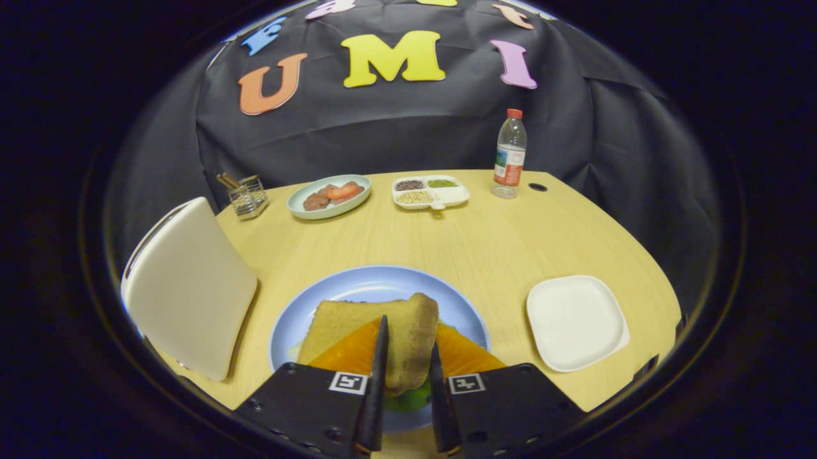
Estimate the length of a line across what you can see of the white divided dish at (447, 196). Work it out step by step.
True size ≈ 17.1 cm
Edges: (392, 192), (468, 192)
Size in the image = 468 − 392 = 76 px
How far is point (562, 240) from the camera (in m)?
0.300
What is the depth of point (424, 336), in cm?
10.8
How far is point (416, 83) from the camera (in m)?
0.521
